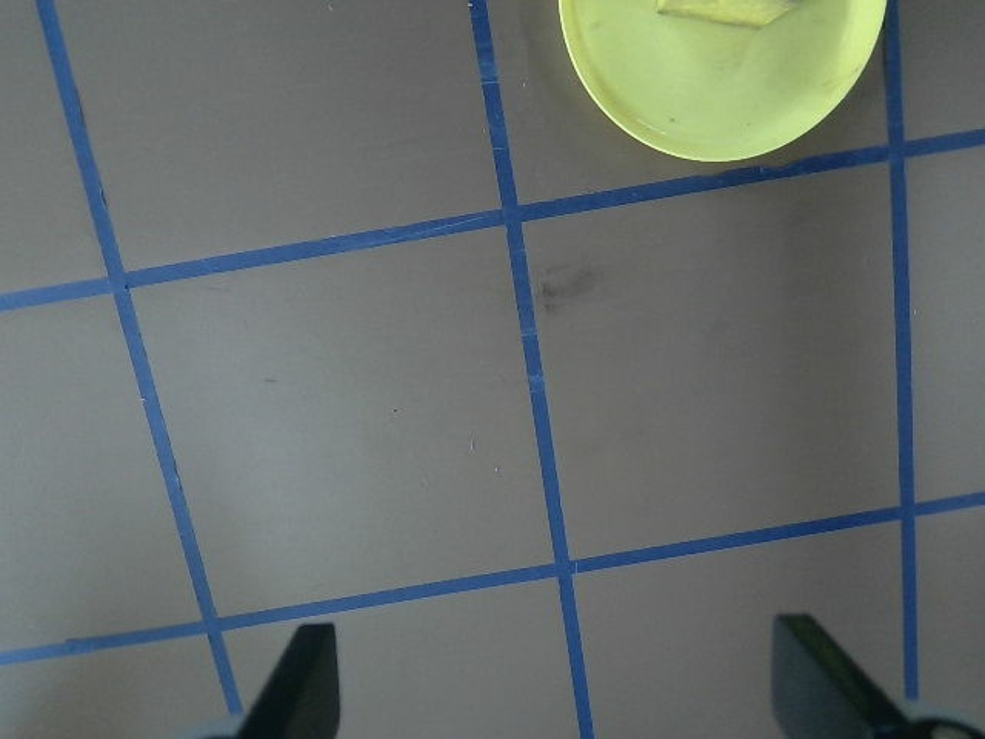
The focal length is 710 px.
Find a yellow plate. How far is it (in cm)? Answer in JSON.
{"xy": [705, 91], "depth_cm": 41.7}
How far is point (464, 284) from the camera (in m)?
0.440
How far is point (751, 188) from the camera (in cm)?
43.3
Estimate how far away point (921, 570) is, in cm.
49.8
